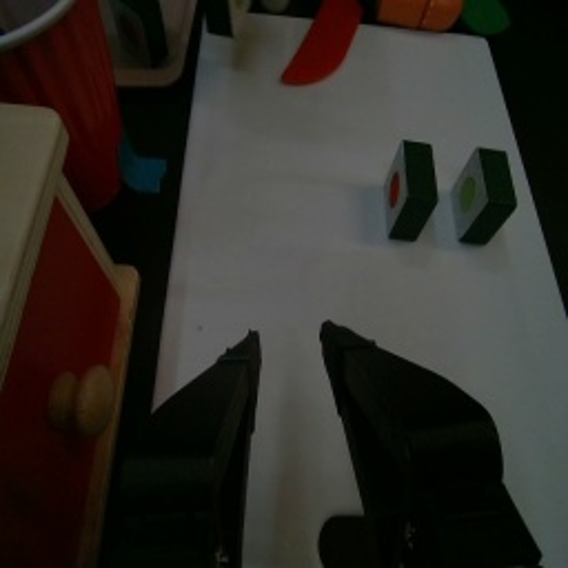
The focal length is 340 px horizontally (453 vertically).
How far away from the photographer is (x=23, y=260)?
0.110 meters

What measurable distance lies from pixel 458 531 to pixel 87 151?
22.0cm

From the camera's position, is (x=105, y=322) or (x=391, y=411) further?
(x=105, y=322)

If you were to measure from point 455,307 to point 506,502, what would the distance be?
0.557ft

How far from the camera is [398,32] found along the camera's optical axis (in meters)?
0.309

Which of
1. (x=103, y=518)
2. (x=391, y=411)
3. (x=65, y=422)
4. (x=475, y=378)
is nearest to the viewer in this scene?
(x=391, y=411)

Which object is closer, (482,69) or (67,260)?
(67,260)

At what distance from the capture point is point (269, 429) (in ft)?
0.629

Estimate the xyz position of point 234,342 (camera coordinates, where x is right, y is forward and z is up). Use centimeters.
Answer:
(-3.1, 20.7, -2.4)

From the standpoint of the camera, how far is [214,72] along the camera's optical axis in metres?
0.279

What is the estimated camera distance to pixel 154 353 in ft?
0.666

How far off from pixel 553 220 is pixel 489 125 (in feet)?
0.248

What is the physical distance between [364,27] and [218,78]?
14.0 cm

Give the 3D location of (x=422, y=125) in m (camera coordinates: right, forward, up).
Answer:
(0.111, 0.274, 0.099)

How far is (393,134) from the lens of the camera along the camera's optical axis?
0.881ft

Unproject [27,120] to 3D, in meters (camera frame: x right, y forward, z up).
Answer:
(-0.095, 0.125, 0.047)

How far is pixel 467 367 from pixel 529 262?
82 millimetres

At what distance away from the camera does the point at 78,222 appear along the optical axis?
0.156m

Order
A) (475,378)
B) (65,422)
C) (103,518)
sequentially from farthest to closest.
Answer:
(475,378), (103,518), (65,422)

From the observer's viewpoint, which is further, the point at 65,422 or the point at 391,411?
the point at 65,422

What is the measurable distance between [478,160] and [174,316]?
0.207m

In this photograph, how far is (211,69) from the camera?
0.919ft

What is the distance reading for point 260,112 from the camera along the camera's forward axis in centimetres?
26.8
